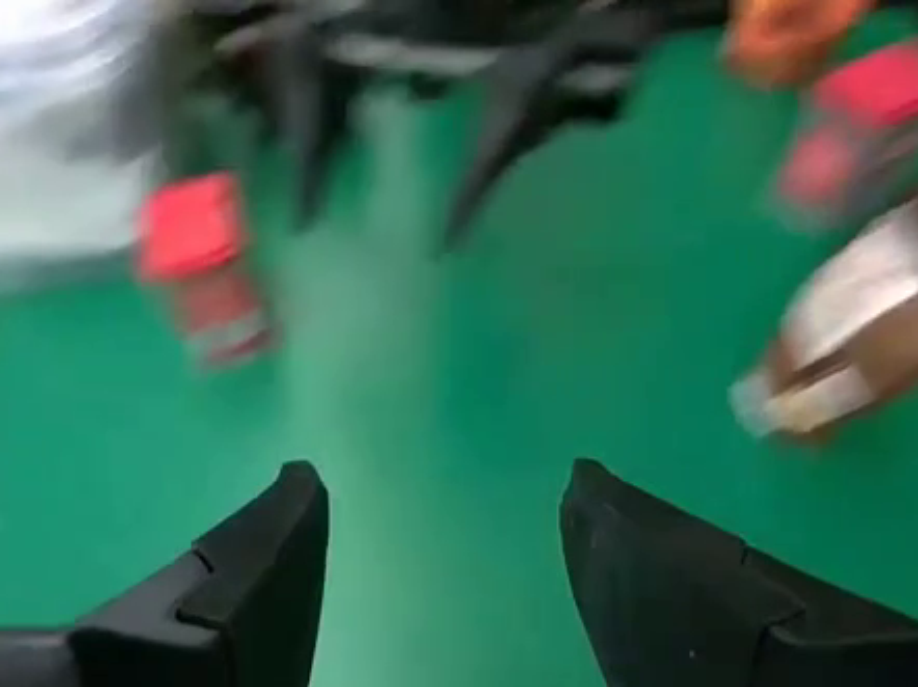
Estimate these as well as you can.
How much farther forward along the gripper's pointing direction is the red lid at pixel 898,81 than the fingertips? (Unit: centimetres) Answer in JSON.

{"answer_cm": 30.2}

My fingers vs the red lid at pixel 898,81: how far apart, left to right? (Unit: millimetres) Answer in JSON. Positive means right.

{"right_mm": 271}

